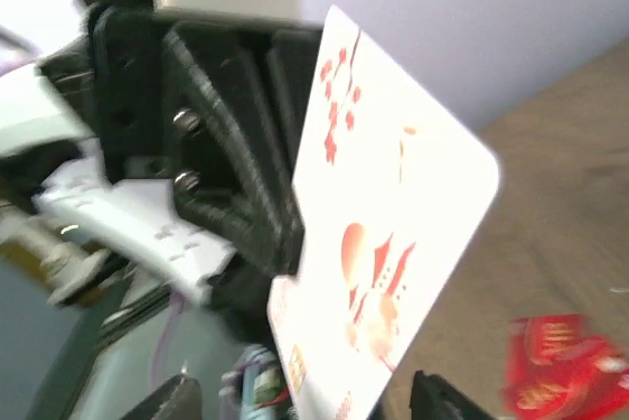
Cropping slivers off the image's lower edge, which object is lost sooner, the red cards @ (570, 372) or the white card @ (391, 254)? the red cards
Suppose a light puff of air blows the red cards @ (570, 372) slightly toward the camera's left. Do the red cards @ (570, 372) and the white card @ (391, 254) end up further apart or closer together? closer together
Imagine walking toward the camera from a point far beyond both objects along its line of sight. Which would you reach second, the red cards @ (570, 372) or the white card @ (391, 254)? the white card
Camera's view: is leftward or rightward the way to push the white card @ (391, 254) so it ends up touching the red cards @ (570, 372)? rightward
